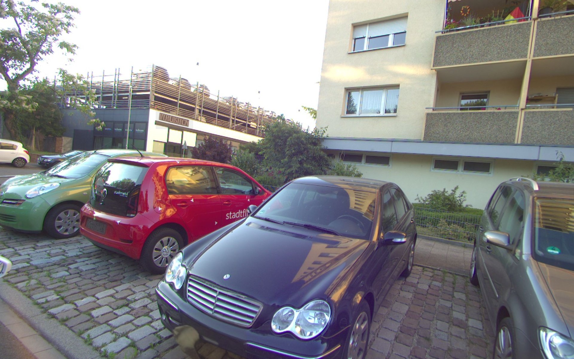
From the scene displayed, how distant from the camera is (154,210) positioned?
3.75 metres

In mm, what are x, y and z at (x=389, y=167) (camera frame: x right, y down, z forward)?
(4208, -802, 12276)

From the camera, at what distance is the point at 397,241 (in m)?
2.86

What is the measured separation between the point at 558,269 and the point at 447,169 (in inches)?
395

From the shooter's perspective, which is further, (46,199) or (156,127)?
(156,127)

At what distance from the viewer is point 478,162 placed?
34.7 ft

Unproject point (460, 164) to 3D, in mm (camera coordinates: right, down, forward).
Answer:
(6353, -829, 10859)

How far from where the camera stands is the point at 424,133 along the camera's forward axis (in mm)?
11103

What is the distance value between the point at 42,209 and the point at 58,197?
280 millimetres

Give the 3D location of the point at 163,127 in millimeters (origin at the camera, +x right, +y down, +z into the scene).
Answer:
(-12307, -5687, 29039)

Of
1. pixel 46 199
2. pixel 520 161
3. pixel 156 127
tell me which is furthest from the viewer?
pixel 156 127

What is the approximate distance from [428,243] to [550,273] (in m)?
5.15

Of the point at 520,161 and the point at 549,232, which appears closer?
the point at 549,232

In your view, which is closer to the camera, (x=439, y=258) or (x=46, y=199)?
(x=46, y=199)

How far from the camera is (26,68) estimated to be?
20.6 meters

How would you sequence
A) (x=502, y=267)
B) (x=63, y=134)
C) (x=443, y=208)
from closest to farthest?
(x=502, y=267)
(x=443, y=208)
(x=63, y=134)

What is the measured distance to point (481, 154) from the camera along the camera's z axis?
982 centimetres

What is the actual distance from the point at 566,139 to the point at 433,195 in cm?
415

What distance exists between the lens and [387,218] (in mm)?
3173

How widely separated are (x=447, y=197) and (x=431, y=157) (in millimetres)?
2727

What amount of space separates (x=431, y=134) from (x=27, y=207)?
11.6m

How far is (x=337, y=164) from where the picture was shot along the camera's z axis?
1104cm

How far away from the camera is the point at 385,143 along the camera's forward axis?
38.0 ft
